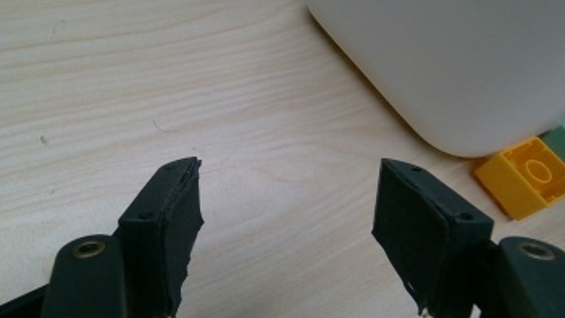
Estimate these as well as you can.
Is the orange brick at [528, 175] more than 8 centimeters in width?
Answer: No.
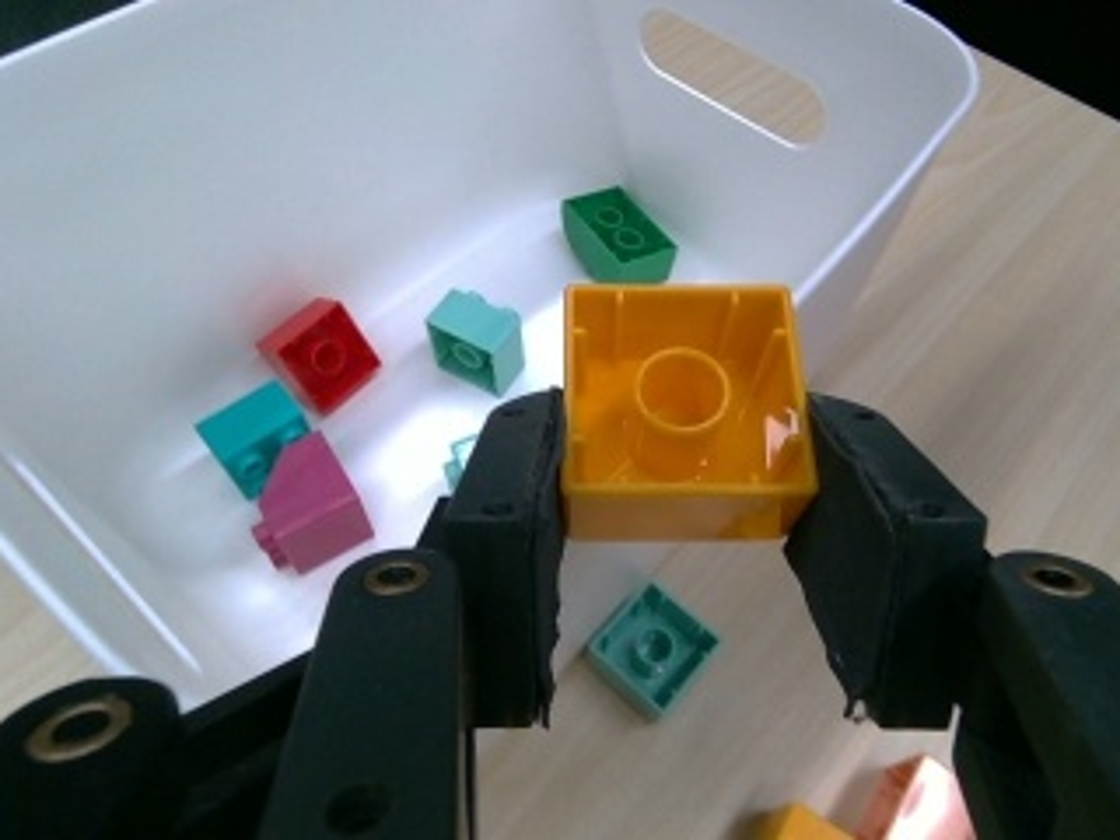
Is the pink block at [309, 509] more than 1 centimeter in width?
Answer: Yes.
